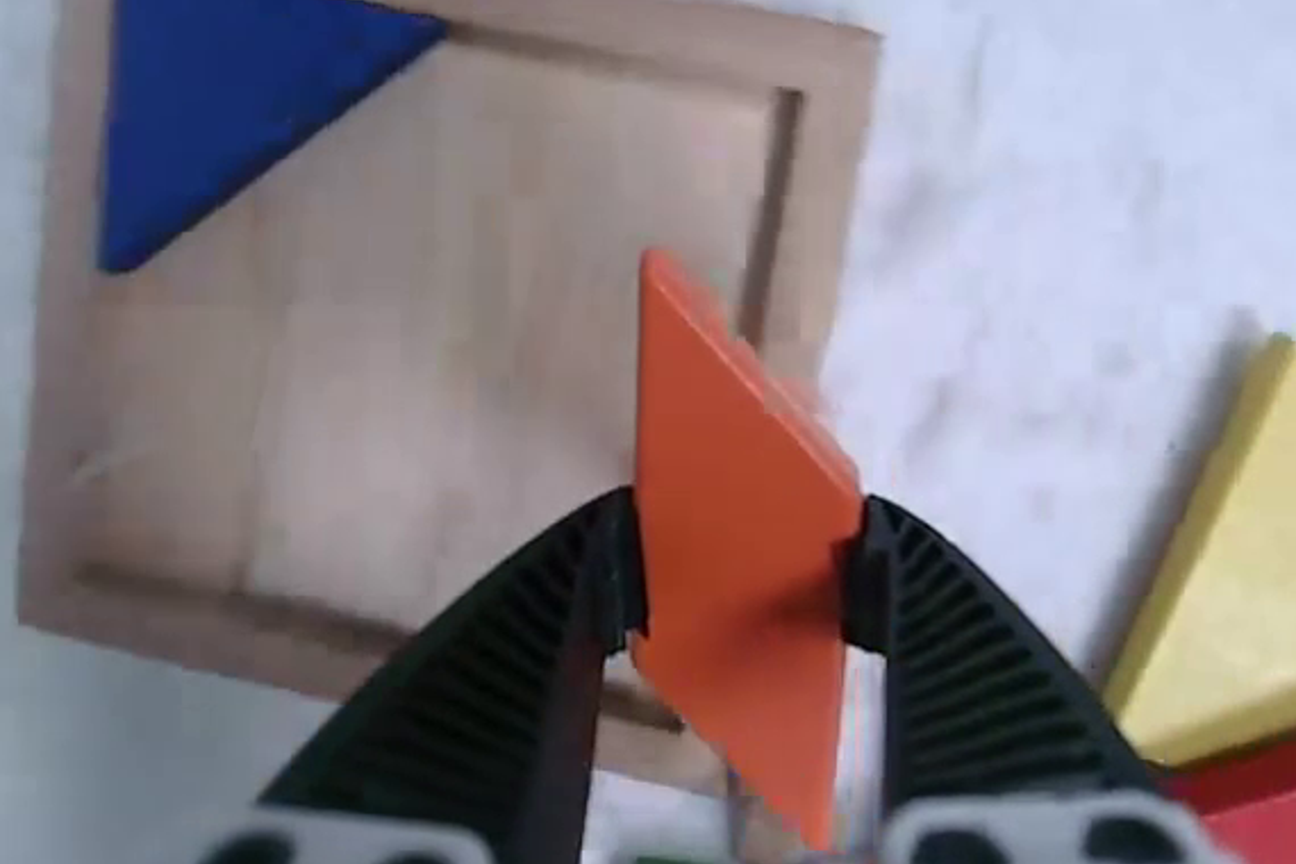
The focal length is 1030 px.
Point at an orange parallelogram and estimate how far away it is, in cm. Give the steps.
Position in the image: (733, 628)
Endpoints: (642, 547), (842, 553)
Size in pixels = sqrt((842 - 642)^2 + (553 - 547)^2) = 200 px
True size: about 2.5 cm
Depth = focal length * true size / size in pixels = 1030 * 2.5 / 200 = 12.9 cm
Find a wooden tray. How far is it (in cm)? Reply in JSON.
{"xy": [835, 151], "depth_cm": 16.3}
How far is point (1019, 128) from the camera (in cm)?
16.2
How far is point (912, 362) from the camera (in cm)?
16.9
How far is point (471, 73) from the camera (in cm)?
16.6
